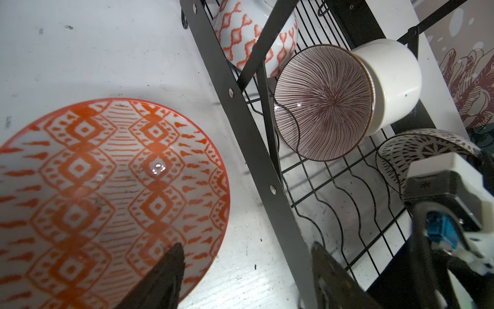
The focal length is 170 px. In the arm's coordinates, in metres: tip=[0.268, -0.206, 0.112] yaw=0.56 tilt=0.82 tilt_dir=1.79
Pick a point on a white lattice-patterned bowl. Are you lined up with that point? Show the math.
White lattice-patterned bowl: pixel (235, 40)
Spot straight below the gripper: (212, 230)
Offset right in the image: about 0.007 m
Offset up in the image: about 0.190 m
Image right, in the arm's axes = (cos(yaw), sin(yaw)) = (cos(0.56), sin(0.56)) = (0.847, 0.531)
Image up, in the arm's axes = (-sin(yaw), cos(yaw)) = (-0.531, 0.847)
Move = offset right * image right + offset up * image up = 0.007 * (0.847, 0.531) + 0.190 * (-0.531, 0.847) = (-0.095, 0.165) m
Goal = tip + move = (0.268, -0.206) + (-0.095, 0.165) = (0.173, -0.041) m
Distance to move = sqrt((-0.095)^2 + 0.165^2) = 0.190 m
Lined up (within 0.02 m)? 0.190 >= 0.02, so no
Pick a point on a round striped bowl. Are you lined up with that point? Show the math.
Round striped bowl: pixel (323, 102)
Spot straight below the gripper: (212, 230)
Offset right in the image: about 0.124 m
Offset up in the image: about 0.139 m
Image right, in the arm's axes = (cos(yaw), sin(yaw)) = (cos(0.56), sin(0.56)) = (0.847, 0.531)
Image up, in the arm's axes = (-sin(yaw), cos(yaw)) = (-0.531, 0.847)
Move = offset right * image right + offset up * image up = 0.124 * (0.847, 0.531) + 0.139 * (-0.531, 0.847) = (0.031, 0.184) m
Goal = tip + move = (0.268, -0.206) + (0.031, 0.184) = (0.299, -0.022) m
Distance to move = sqrt(0.031^2 + 0.184^2) = 0.187 m
Lined up (within 0.02 m)? 0.187 >= 0.02, so no
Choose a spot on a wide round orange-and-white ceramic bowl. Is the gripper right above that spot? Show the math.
Wide round orange-and-white ceramic bowl: pixel (107, 200)
Spot straight below the gripper: (212, 230)
Offset right in the image: about -0.086 m
Offset up in the image: about 0.027 m
Image right, in the arm's axes = (cos(yaw), sin(yaw)) = (cos(0.56), sin(0.56)) = (0.847, 0.531)
Image up, in the arm's axes = (-sin(yaw), cos(yaw)) = (-0.531, 0.847)
Move = offset right * image right + offset up * image up = -0.086 * (0.847, 0.531) + 0.027 * (-0.531, 0.847) = (-0.087, -0.023) m
Goal = tip + move = (0.268, -0.206) + (-0.087, -0.023) = (0.181, -0.229) m
Distance to move = sqrt((-0.087)^2 + (-0.023)^2) = 0.090 m
Lined up (within 0.02 m)? 0.090 >= 0.02, so no
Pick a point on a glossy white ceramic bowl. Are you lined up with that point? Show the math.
Glossy white ceramic bowl: pixel (393, 80)
Spot straight below the gripper: (212, 230)
Offset right in the image: about 0.164 m
Offset up in the image: about 0.139 m
Image right, in the arm's axes = (cos(yaw), sin(yaw)) = (cos(0.56), sin(0.56)) = (0.847, 0.531)
Image up, in the arm's axes = (-sin(yaw), cos(yaw)) = (-0.531, 0.847)
Move = offset right * image right + offset up * image up = 0.164 * (0.847, 0.531) + 0.139 * (-0.531, 0.847) = (0.065, 0.205) m
Goal = tip + move = (0.268, -0.206) + (0.065, 0.205) = (0.333, -0.001) m
Distance to move = sqrt(0.065^2 + 0.205^2) = 0.215 m
Lined up (within 0.02 m)? 0.215 >= 0.02, so no
